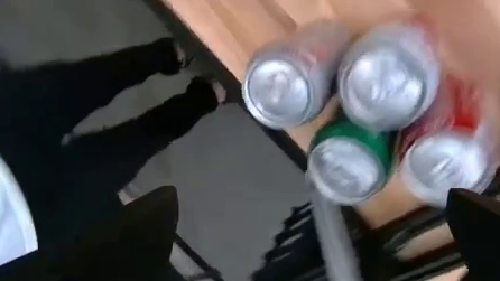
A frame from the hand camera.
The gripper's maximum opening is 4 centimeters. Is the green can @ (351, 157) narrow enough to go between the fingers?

no

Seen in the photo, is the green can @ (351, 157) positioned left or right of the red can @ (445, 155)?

left

